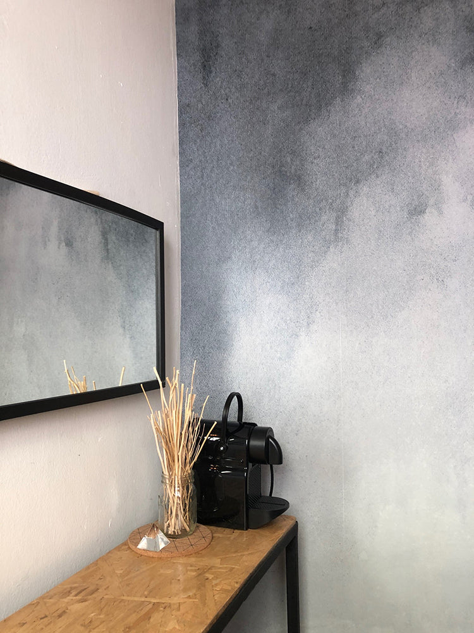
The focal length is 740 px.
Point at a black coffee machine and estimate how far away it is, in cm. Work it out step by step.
Position in the image: (237, 473)
Edges: (236, 391), (237, 529)
Apparent size = √((237 - 236)² + (529 - 391)²) = 138 px
True size ≈ 30.3 cm
Distance = focal length · true size / apparent size = 740 · 30.3 / 138 = 162.5 cm
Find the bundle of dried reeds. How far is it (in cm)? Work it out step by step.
Position in the image: (177, 447)
Edges: (174, 368), (177, 534)
Apparent size = √((177 - 174)² + (534 - 368)²) = 166 px
True size ≈ 34.8 cm
Distance = focal length · true size / apparent size = 740 · 34.8 / 166 = 155.1 cm
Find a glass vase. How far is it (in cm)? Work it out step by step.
Position in the image: (177, 506)
Edges: (177, 538), (178, 476)
Apparent size = √((178 - 177)² + (538 - 476)²) = 62 px
True size ≈ 12.8 cm
Distance = focal length · true size / apparent size = 740 · 12.8 / 62 = 152.8 cm
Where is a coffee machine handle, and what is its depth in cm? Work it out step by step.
Position in the image: (226, 415)
Edges: (220, 452), (237, 391)
Apparent size = √((237 - 220)² + (452 - 391)²) = 63 px
True size ≈ 14.1 cm
Distance = focal length · true size / apparent size = 740 · 14.1 / 63 = 165.6 cm
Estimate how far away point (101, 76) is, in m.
1.571
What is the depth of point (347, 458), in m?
1.758
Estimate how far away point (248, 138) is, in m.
1.871
